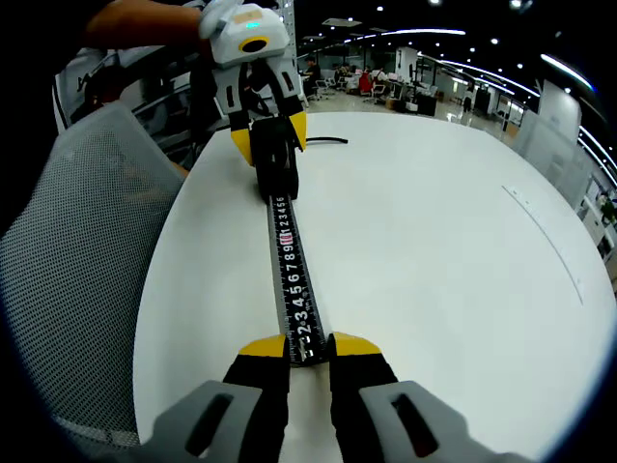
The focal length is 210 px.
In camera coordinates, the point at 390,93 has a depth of 3519mm.
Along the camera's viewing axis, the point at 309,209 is 221mm out.
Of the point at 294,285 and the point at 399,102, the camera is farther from the point at 399,102.
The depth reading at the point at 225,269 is 170mm.
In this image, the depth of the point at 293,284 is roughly 143mm.
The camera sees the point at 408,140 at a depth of 381mm.
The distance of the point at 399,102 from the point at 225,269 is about 4575mm.
